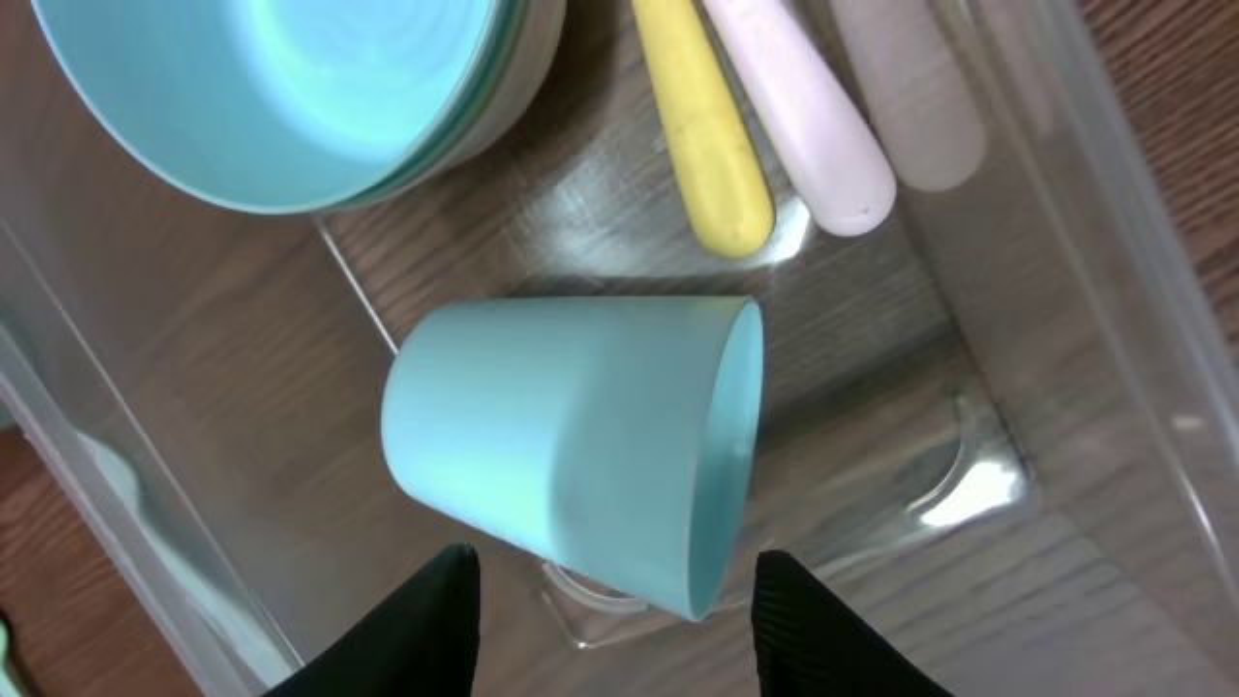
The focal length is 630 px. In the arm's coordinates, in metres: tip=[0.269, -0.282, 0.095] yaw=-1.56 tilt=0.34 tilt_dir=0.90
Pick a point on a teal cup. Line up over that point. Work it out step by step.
Teal cup: at (574, 403)
Where the gripper would land: (653, 497)
Offset right in the picture ~ -0.020 m
Offset up in the picture ~ 0.012 m
Picture right, in the arm's axes = (cos(yaw), sin(yaw)) = (cos(-1.56), sin(-1.56)) = (0.011, -1.000)
Picture up, in the arm's axes = (-sin(yaw), cos(yaw)) = (1.000, 0.011)
Move = offset right * picture right + offset up * picture up = -0.020 * (0.011, -1.000) + 0.012 * (1.000, 0.011) = (0.012, 0.020) m
Goal = tip + move = (0.269, -0.282) + (0.012, 0.020) = (0.281, -0.262) m
Length of the move = sqrt(0.012**2 + 0.020**2) = 0.023 m
Already lined up (within 0.02 m)? 0.023 >= 0.02, so no
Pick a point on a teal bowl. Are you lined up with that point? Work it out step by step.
Teal bowl: at (277, 99)
Where the gripper would land: (653, 497)
Offset right in the picture ~ -0.125 m
Offset up in the picture ~ 0.081 m
Picture right, in the arm's axes = (cos(yaw), sin(yaw)) = (cos(-1.56), sin(-1.56)) = (0.011, -1.000)
Picture up, in the arm's axes = (-sin(yaw), cos(yaw)) = (1.000, 0.011)
Move = offset right * picture right + offset up * picture up = -0.125 * (0.011, -1.000) + 0.081 * (1.000, 0.011) = (0.080, 0.126) m
Goal = tip + move = (0.269, -0.282) + (0.080, 0.126) = (0.349, -0.156) m
Length of the move = sqrt(0.080**2 + 0.126**2) = 0.149 m
Lined up (within 0.02 m)? 0.149 >= 0.02, so no
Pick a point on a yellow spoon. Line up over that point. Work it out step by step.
Yellow spoon: at (717, 163)
Where the gripper would land: (653, 497)
Offset right in the picture ~ 0.001 m
Offset up in the picture ~ 0.063 m
Picture right, in the arm's axes = (cos(yaw), sin(yaw)) = (cos(-1.56), sin(-1.56)) = (0.011, -1.000)
Picture up, in the arm's axes = (-sin(yaw), cos(yaw)) = (1.000, 0.011)
Move = offset right * picture right + offset up * picture up = 0.001 * (0.011, -1.000) + 0.063 * (1.000, 0.011) = (0.063, 0.000) m
Goal = tip + move = (0.269, -0.282) + (0.063, 0.000) = (0.332, -0.282) m
Length of the move = sqrt(0.063**2 + 0.000**2) = 0.063 m
Already lined up (within 0.02 m)? 0.063 >= 0.02, so no
